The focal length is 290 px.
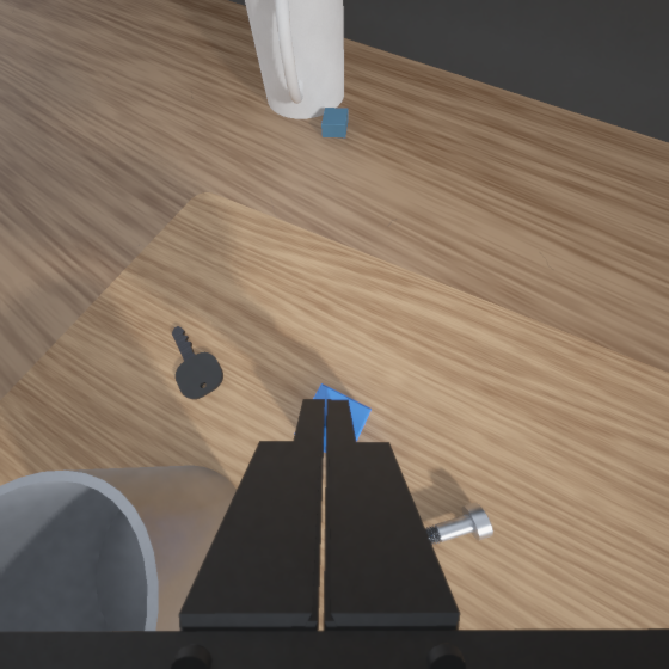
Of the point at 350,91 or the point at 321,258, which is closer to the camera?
the point at 321,258

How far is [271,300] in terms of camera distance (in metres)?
0.213

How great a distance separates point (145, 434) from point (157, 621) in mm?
123

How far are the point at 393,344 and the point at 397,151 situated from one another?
0.631 ft

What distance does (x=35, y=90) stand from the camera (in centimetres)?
33.9

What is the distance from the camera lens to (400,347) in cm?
19.4

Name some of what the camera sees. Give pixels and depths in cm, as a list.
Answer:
- bolt [462, 526]: 14.3 cm
- key [195, 369]: 19.0 cm
- mug [97, 550]: 15.1 cm
- block [335, 122]: 27.1 cm

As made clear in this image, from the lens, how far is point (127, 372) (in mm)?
196

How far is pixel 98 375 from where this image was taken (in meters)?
0.196

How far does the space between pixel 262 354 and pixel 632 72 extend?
0.513 meters

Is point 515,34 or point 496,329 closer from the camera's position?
point 496,329

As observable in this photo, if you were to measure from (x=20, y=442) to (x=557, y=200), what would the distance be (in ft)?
1.376

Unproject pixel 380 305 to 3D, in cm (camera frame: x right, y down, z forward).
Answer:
(3.3, -2.1, 20.7)

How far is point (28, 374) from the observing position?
0.652 ft

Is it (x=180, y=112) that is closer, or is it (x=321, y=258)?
(x=321, y=258)

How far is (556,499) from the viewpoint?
0.511ft

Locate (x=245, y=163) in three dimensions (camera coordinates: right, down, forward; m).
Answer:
(-0.083, -0.160, 0.273)

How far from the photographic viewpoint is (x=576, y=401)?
17.5 centimetres
